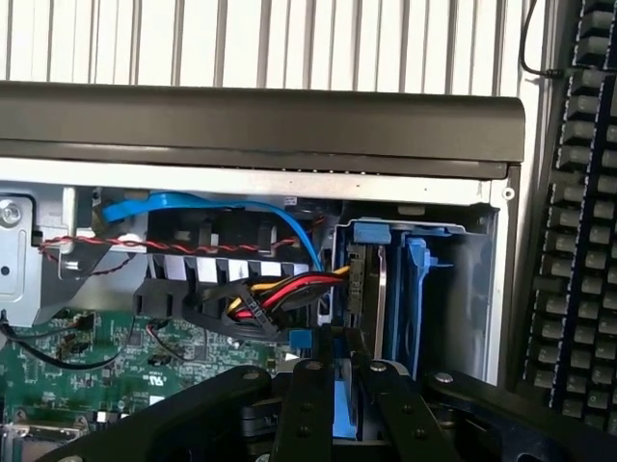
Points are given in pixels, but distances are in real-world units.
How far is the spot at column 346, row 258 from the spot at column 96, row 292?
26.4 cm.
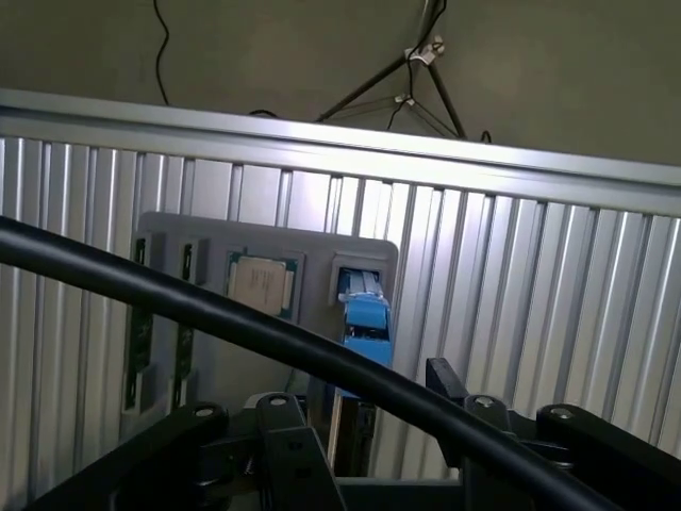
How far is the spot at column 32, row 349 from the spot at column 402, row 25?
111.7 cm.
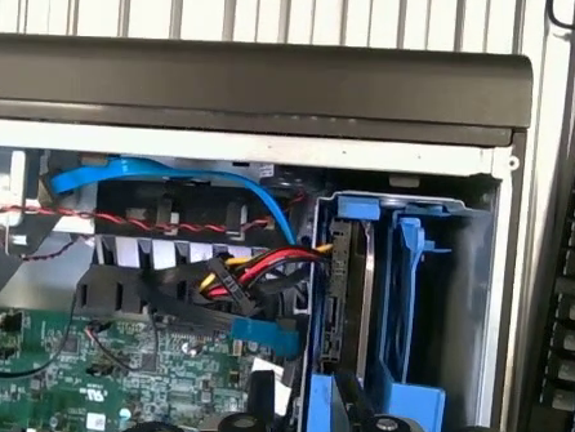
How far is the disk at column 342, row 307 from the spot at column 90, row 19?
30.5 cm.
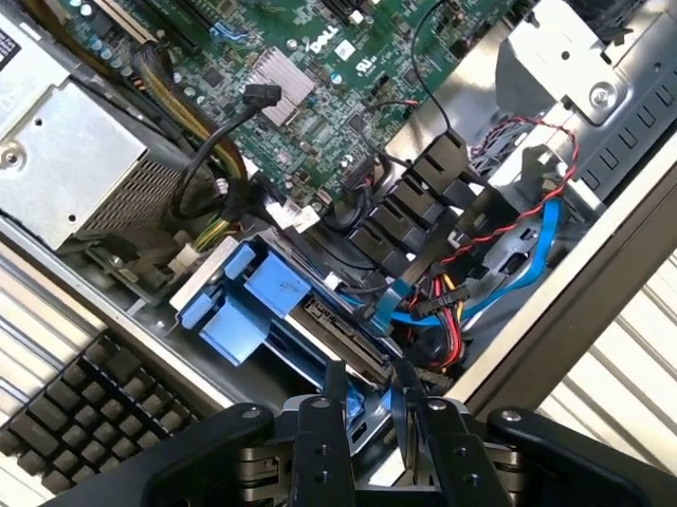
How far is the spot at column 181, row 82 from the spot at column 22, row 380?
28.3 cm.
